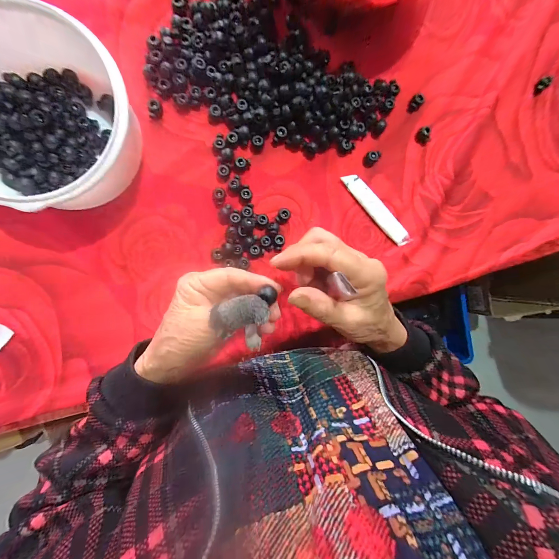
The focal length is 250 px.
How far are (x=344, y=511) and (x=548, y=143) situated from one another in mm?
500

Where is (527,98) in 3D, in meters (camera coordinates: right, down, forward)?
(0.329, -0.240, 0.336)

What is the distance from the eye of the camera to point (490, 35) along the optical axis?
327 mm

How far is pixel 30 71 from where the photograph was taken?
0.834 ft

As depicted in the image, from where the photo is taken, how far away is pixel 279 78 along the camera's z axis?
10.96 inches

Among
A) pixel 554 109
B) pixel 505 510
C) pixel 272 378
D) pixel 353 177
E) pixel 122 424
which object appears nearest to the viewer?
pixel 505 510

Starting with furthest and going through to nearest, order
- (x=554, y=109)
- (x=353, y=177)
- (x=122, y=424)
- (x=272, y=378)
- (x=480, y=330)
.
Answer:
(x=480, y=330), (x=554, y=109), (x=353, y=177), (x=272, y=378), (x=122, y=424)

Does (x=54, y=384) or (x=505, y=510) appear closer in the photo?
(x=505, y=510)

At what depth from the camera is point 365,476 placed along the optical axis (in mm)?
154

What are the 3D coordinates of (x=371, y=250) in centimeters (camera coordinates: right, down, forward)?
(11.6, -3.6, 31.7)

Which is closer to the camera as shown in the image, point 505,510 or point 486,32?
point 505,510

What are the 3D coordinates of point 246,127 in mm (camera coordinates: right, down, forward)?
(-38, -176, 292)

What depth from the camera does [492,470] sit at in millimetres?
141

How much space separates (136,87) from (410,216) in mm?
356

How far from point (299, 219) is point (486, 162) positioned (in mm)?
253

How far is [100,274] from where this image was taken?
290 mm

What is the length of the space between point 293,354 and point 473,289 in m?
0.571

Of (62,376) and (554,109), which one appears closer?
(62,376)

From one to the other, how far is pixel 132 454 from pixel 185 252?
0.654 feet

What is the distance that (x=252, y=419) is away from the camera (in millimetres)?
203

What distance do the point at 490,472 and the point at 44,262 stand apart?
42.6cm

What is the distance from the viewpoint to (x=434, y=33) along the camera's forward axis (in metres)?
0.321

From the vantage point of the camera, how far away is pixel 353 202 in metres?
0.312
